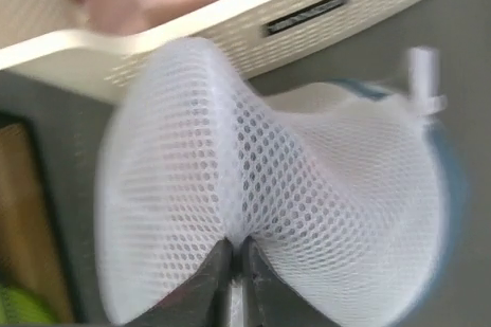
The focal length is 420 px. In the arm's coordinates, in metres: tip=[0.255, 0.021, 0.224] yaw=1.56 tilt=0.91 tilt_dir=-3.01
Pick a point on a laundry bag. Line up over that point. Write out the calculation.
Laundry bag: pixel (332, 207)
Spot straight below the gripper: (284, 220)
Error right in the image ≈ 0.034 m
Error up in the image ≈ 0.014 m
Image right, in the arm's axes = (cos(yaw), sin(yaw)) = (cos(1.56), sin(1.56)) = (0.011, 1.000)
Image up, in the arm's axes = (-sin(yaw), cos(yaw)) = (-1.000, 0.011)
Move = error right · image right + error up · image up = 0.034 · (0.011, 1.000) + 0.014 · (-1.000, 0.011) = (-0.014, 0.034) m
New position = tip + move = (0.255, 0.021) + (-0.014, 0.034) = (0.241, 0.055) m
Distance to move = √((-0.014)² + 0.034²) = 0.037 m
Lined up to begin with (within 0.02 m)? 0.037 ≥ 0.02, so no
